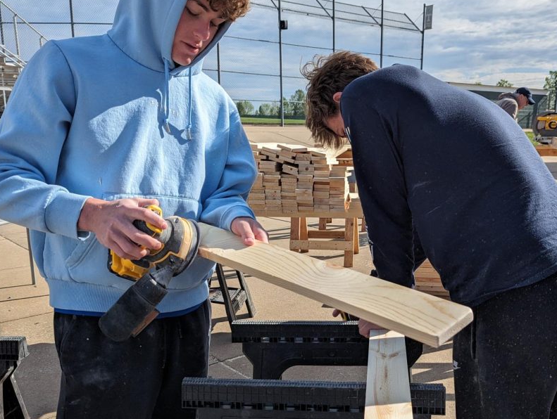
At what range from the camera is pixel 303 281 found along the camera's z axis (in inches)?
58.9

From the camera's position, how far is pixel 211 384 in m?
1.35

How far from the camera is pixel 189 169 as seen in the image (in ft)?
5.81

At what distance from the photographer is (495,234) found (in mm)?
1537

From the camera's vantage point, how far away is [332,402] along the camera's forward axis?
51.1 inches

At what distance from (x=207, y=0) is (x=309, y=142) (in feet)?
52.4

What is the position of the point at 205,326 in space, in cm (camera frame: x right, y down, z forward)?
(-24, 39, 189)

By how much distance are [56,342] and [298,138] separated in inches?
673

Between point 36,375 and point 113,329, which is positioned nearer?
point 113,329

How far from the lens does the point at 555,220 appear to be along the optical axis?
158cm

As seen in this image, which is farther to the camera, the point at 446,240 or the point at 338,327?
the point at 338,327

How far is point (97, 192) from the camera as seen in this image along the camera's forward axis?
1614mm

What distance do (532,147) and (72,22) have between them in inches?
759

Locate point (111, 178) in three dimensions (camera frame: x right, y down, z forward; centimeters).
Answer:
(-45, -8, 161)

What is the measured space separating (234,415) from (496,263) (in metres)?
0.81

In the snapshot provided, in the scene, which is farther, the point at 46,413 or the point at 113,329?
the point at 46,413

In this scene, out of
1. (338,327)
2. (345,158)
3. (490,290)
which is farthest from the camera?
(345,158)

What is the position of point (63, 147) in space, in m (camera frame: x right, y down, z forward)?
(-0.59, -0.17, 1.65)

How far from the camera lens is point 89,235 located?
60.9 inches

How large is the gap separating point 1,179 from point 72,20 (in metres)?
19.0

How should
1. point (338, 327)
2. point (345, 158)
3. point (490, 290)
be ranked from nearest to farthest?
point (490, 290)
point (338, 327)
point (345, 158)

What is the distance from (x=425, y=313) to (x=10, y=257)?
21.1 feet

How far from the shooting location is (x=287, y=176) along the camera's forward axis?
18.1 feet
